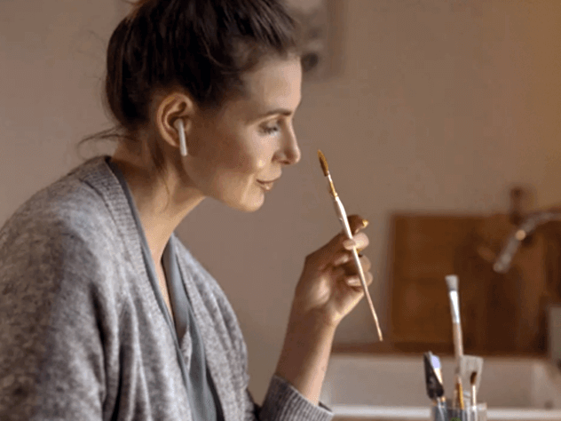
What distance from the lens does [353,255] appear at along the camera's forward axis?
132 cm

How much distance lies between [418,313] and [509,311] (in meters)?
0.22

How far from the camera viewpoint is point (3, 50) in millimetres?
2570

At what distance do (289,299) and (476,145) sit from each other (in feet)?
1.92

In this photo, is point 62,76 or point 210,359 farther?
point 62,76

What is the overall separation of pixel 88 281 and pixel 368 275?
475mm

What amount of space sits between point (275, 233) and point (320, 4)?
55 centimetres

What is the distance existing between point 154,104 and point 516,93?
1.49m

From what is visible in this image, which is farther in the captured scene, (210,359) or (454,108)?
(454,108)

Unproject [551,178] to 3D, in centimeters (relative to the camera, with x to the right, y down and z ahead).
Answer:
(65, -8, 244)

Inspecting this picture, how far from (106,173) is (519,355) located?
57.9 inches

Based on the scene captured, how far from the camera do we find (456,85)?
2452 millimetres

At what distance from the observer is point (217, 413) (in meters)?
1.24

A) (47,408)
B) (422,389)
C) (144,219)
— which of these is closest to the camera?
(47,408)

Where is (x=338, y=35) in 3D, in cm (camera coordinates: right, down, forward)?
(14, -42, 246)

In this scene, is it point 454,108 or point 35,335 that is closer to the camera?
point 35,335

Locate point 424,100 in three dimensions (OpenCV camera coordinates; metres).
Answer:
(0.35, -0.26, 2.46)

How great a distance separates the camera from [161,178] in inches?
45.6

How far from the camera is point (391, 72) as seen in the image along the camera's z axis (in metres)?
2.46

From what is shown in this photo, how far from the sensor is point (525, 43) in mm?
2428

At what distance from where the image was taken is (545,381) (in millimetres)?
2223

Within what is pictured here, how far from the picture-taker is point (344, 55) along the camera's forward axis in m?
2.47

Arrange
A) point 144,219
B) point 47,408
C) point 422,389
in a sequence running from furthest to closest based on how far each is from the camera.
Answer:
point 422,389 → point 144,219 → point 47,408
